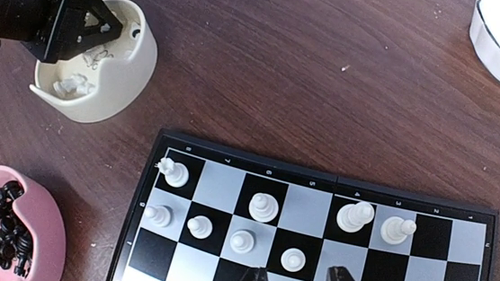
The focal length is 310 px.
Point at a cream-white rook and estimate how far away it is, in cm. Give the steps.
Pixel: (263, 208)
Endpoints: (249, 207), (278, 207)
Apparent size = 278 − 249 = 29 px
Physical size ≈ 1.9 cm
Depth = focal length × physical size ÷ apparent size = 310 × 1.9 ÷ 29 = 20.3 cm
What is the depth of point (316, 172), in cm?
21.5
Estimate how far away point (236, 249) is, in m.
0.185
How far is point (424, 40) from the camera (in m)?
0.293
